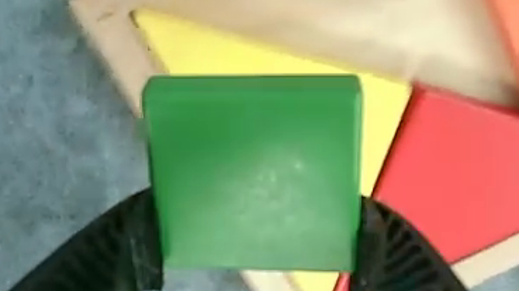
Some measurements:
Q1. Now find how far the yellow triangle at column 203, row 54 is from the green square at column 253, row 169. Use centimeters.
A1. Approximately 4.9 cm.

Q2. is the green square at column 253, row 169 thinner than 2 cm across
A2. Nope.

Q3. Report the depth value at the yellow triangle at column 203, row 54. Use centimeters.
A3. Approximately 14.9 cm.

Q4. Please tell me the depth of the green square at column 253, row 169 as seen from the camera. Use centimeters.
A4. Approximately 10.6 cm.

